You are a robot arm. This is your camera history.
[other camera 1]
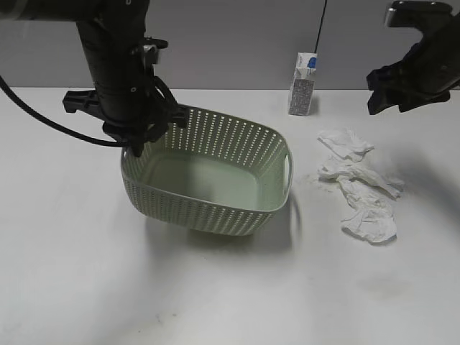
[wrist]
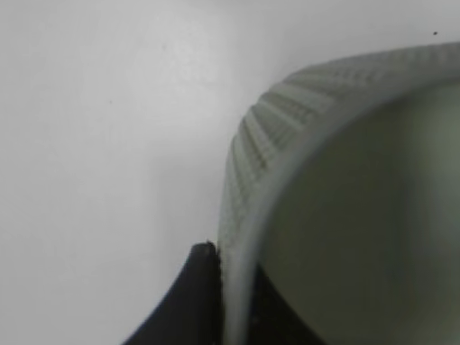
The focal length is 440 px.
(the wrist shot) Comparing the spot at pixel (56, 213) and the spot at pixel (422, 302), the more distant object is the spot at pixel (56, 213).
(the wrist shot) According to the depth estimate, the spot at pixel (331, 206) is 0.173 m from the camera.
